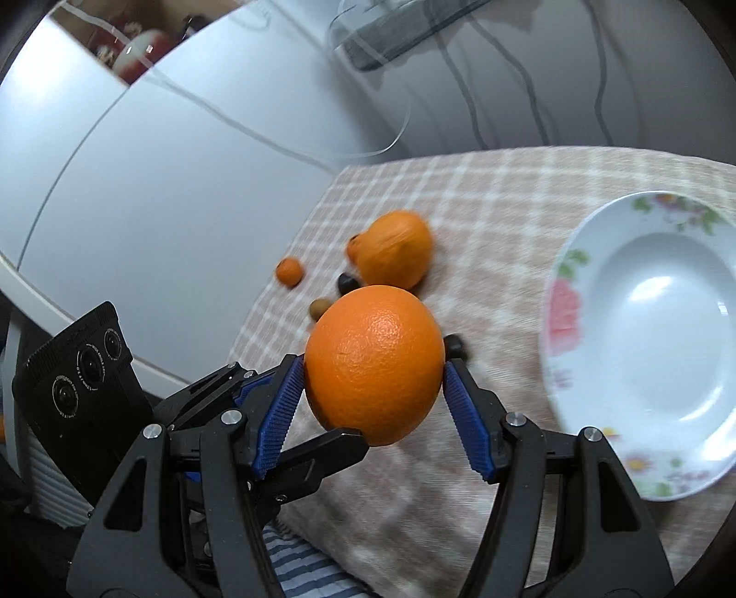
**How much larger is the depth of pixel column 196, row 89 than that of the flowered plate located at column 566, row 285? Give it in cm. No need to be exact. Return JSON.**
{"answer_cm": 15}

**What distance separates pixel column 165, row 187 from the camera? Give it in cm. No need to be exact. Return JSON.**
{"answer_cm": 31}

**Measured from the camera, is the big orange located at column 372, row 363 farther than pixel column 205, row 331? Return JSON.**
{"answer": false}

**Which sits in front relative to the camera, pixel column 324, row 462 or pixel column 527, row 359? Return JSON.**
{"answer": "pixel column 324, row 462"}

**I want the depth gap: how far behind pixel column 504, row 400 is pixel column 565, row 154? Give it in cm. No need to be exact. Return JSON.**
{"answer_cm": 6}

